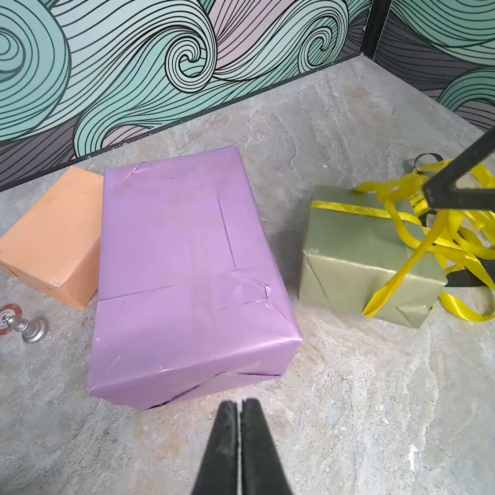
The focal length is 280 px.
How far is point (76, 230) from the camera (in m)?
0.38
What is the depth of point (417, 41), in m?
0.66
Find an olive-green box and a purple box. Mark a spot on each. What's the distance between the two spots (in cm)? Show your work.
Olive-green box: pixel (356, 252), depth ~ 28.5 cm
Purple box: pixel (197, 331), depth ~ 23.4 cm
Gap across the image ~ 16.5 cm
Depth gap = 28.5 - 23.4 = 5.1 cm
Distance = sqrt(gap across the image**2 + depth gap**2) = sqrt(16.5**2 + 5.1**2) = 17.3 cm
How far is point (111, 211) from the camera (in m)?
0.30
